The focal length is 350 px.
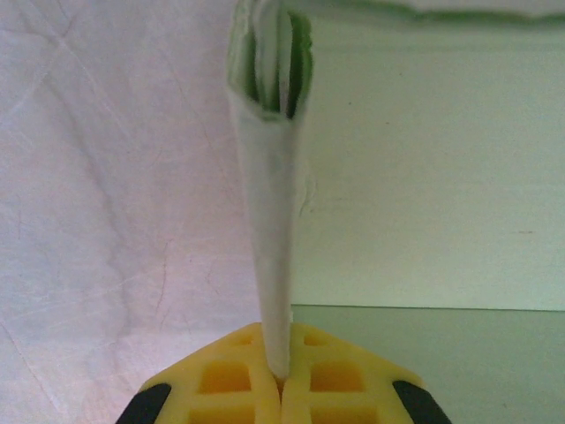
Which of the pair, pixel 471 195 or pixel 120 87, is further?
pixel 471 195

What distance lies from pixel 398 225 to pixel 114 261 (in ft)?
0.306

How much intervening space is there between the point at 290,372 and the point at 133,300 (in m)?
0.086

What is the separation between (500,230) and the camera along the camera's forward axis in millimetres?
107

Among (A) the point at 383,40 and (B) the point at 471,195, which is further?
(B) the point at 471,195

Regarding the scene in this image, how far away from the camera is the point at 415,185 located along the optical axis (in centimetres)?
9.8

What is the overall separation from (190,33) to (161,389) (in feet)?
0.221

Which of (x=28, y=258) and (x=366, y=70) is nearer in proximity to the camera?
(x=366, y=70)

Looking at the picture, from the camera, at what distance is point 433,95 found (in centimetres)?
8.2

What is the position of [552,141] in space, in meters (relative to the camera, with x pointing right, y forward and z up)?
(0.070, 0.087, 0.018)

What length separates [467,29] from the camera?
0.073 meters

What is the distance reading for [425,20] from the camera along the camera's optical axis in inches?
2.83

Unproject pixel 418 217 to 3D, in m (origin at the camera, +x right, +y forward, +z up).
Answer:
(0.043, 0.105, -0.001)

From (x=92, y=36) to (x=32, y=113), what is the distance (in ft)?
0.087

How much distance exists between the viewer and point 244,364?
0.070 metres

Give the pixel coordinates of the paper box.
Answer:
(275, 248)

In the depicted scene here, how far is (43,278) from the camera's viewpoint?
123mm

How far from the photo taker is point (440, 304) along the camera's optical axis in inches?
5.21
